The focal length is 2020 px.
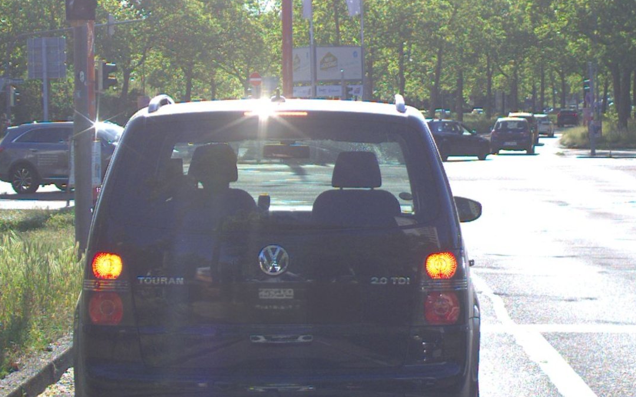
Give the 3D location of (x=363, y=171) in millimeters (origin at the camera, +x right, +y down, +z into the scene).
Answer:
(183, -109, 8147)

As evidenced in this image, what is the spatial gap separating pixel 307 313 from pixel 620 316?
8418 millimetres

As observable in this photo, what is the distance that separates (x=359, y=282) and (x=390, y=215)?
353mm

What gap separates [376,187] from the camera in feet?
26.5

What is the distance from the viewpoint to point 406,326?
26.3ft

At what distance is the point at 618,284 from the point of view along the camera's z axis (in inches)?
763

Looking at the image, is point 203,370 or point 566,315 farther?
point 566,315

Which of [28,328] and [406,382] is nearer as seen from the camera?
[406,382]

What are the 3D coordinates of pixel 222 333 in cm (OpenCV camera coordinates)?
(-38, 53, 803)

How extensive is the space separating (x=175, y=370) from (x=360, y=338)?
2.45ft

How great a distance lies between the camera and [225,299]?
303 inches

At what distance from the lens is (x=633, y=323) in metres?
15.5

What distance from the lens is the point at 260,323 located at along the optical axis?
808cm

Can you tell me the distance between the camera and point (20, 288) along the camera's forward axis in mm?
13624

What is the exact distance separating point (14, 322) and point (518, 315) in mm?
4655

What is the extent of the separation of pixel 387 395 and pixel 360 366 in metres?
0.16

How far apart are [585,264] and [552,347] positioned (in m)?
8.48

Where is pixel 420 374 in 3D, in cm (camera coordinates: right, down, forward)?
(40, 69, 799)

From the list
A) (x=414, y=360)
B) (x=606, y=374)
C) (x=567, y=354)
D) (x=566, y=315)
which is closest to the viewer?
(x=414, y=360)

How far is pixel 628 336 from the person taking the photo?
1464 centimetres

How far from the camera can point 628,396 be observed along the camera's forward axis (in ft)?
37.4

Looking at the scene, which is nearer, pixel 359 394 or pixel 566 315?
pixel 359 394

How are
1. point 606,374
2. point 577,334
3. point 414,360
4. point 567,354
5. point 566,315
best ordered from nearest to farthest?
point 414,360
point 606,374
point 567,354
point 577,334
point 566,315
